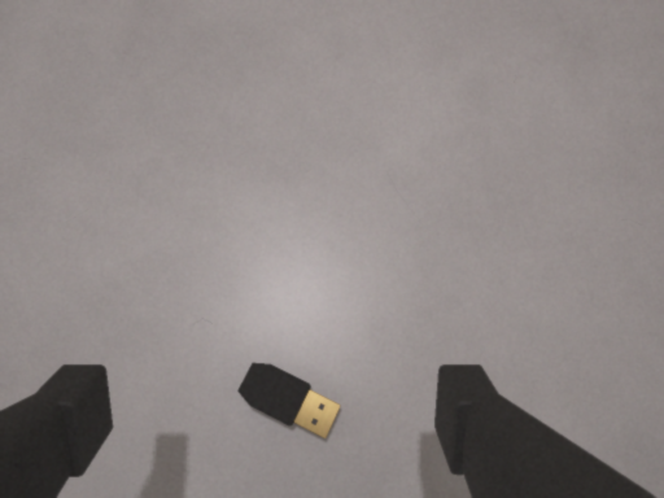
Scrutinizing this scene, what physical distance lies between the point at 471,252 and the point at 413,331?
0.04 meters

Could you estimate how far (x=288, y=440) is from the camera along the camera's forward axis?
0.577 ft

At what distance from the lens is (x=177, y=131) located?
0.21 meters

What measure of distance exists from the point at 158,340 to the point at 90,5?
15.4cm

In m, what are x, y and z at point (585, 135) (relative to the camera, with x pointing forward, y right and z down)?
(0.213, 0.105, -0.047)

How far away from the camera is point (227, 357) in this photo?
18.4 centimetres

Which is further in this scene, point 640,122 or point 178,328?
point 640,122

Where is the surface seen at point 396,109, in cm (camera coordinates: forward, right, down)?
(21.5, 2.7, -5.8)

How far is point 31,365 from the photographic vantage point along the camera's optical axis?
0.597 ft

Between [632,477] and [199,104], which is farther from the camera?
[199,104]

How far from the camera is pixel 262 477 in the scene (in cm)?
17.2

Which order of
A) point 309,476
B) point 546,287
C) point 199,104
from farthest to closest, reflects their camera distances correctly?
point 199,104, point 546,287, point 309,476

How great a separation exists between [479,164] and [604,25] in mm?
93

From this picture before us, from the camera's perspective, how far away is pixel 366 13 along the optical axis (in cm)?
22.9

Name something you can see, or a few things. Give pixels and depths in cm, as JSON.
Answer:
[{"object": "USB stick", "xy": [287, 398], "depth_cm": 17.2}]

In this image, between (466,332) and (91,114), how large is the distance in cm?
17.3

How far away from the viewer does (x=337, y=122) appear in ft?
0.70

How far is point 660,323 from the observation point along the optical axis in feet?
0.62
